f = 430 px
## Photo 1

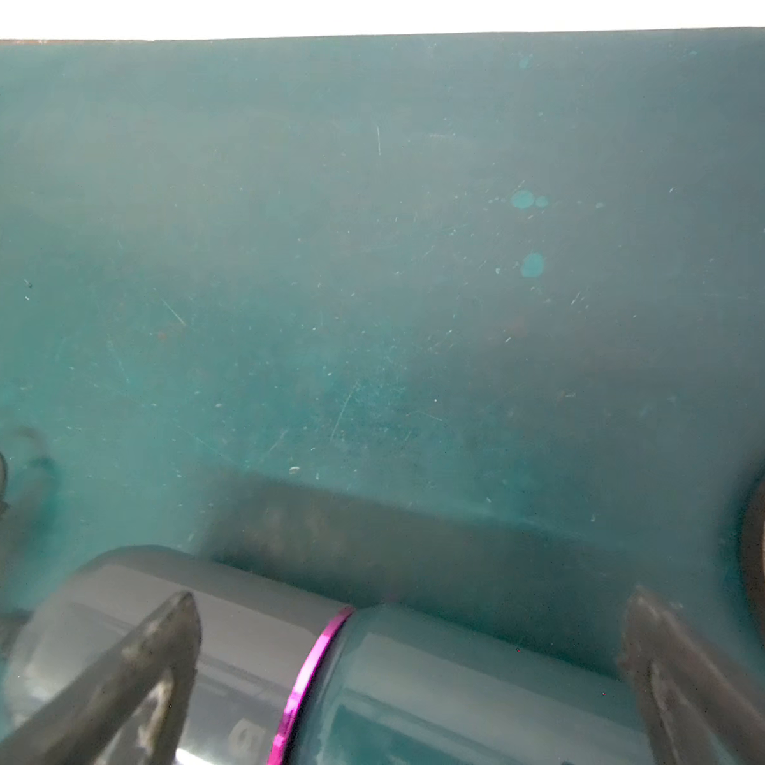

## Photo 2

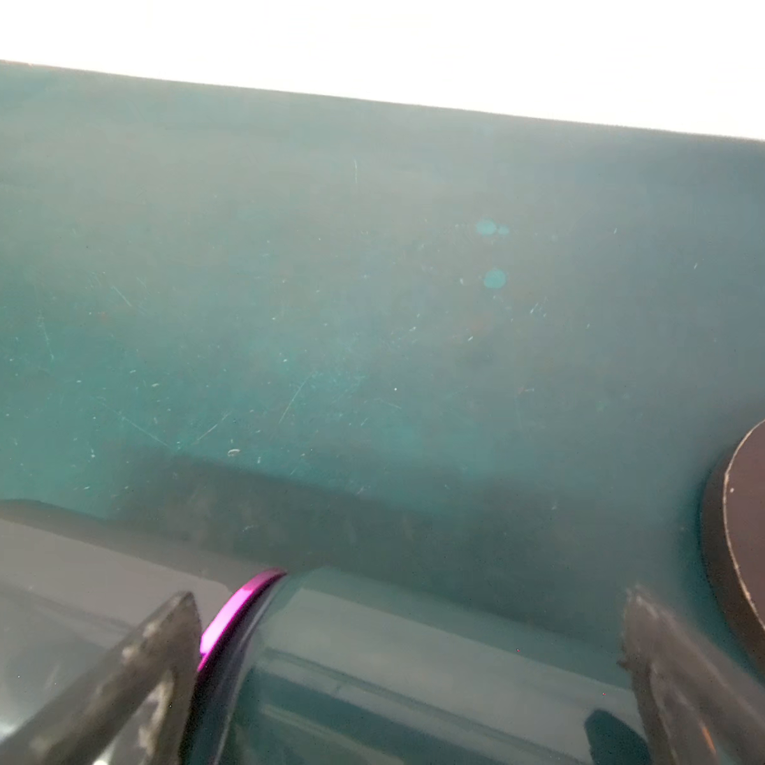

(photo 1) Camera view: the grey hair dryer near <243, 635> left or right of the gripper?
Relative to the end effector, the grey hair dryer near <243, 635> falls on the left.
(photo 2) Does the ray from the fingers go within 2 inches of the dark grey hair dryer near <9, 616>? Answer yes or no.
No
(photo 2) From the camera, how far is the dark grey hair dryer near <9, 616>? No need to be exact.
Measured from the camera, the dark grey hair dryer near <9, 616> is 5 inches away.
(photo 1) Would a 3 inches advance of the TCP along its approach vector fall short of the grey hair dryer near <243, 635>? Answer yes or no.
No
